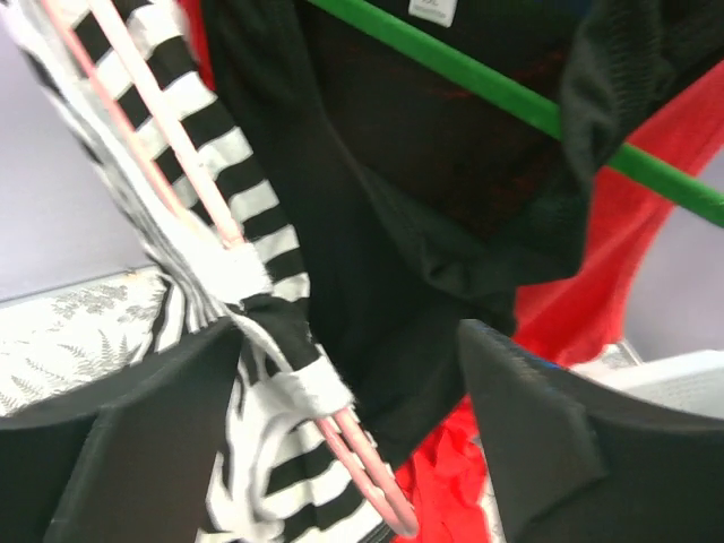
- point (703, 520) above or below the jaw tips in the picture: below
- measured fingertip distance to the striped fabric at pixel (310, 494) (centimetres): 23.1
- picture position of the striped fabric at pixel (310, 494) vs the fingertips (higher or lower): lower
